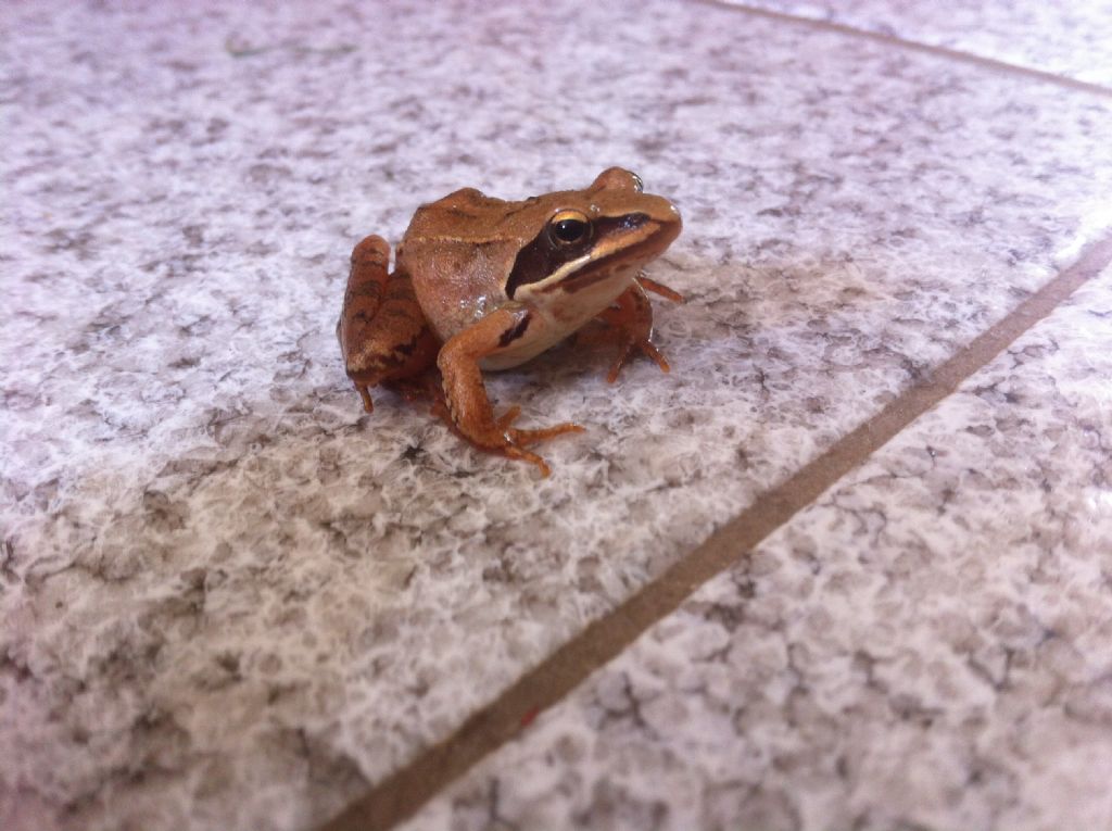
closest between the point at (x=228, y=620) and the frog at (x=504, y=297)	The point at (x=228, y=620)
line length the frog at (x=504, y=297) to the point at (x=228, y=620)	0.048 meters
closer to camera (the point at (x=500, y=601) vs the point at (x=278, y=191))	The point at (x=500, y=601)
